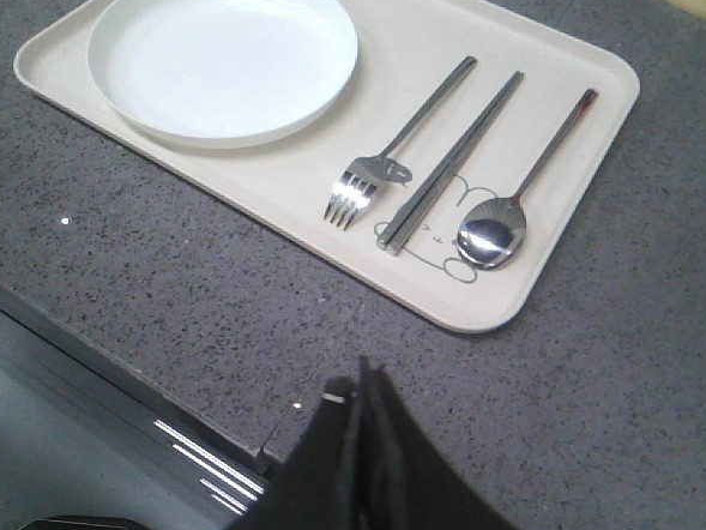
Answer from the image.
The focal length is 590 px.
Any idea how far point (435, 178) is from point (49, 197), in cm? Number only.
23.8

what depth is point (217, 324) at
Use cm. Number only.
32.1

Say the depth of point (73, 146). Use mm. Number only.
382

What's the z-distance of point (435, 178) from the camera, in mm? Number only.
377

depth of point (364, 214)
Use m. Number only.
0.364

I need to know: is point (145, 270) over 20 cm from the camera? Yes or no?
yes

